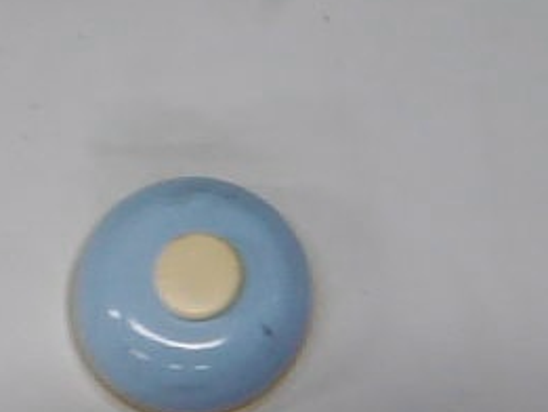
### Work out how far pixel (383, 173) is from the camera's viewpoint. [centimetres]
About 28.9cm

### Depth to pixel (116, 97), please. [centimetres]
About 28.7cm

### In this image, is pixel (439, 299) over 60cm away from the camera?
No

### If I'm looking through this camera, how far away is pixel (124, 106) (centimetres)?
About 28.6cm

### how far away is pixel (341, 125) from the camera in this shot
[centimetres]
About 29.2cm

